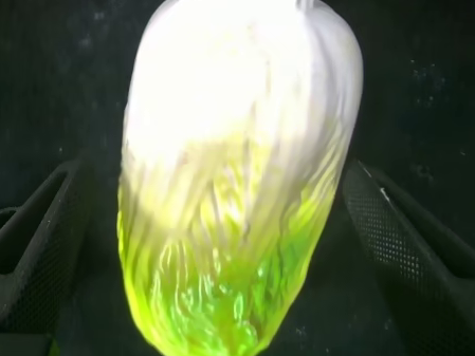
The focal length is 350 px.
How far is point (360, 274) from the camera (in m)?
0.191
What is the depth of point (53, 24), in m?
0.150
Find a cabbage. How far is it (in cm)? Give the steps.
Location: (239, 203)
Opposite edges: (122, 154), (335, 195)
Apparent size = sqrt((335 - 122)^2 + (195 - 154)^2) = 217 px
Actual size: about 7.5 cm
Depth = focal length * actual size / apparent size = 350 * 7.5 / 217 = 12.1 cm
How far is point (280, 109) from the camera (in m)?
0.099
